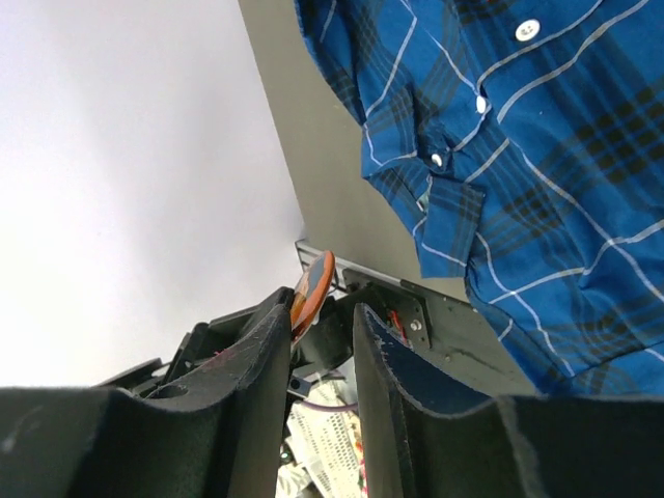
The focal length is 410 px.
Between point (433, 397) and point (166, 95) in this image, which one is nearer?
point (433, 397)

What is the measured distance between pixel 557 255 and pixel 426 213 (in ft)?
0.408

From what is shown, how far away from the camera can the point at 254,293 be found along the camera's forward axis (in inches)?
31.41

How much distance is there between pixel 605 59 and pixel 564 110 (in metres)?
0.028

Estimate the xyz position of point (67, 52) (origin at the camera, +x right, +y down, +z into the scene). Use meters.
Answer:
(-0.399, -0.303, 0.608)

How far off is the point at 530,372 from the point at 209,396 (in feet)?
1.085

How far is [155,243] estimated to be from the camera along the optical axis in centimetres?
70.8

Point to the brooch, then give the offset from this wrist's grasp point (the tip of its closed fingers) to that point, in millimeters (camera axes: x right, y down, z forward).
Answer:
(312, 288), offset (-4, -6, 9)

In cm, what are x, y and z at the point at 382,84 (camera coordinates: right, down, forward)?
(4.9, -16.2, 39.1)

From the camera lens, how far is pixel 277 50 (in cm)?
57.8

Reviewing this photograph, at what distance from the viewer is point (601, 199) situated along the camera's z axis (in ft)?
0.735

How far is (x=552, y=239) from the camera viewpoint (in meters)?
0.284

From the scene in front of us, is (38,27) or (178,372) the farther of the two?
(38,27)

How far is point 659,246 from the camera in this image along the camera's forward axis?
21.3 centimetres

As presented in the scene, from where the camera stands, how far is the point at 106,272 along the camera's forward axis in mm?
684

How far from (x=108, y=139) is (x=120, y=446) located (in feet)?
2.409

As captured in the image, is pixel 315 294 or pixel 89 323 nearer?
pixel 315 294

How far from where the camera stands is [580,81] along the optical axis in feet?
0.696
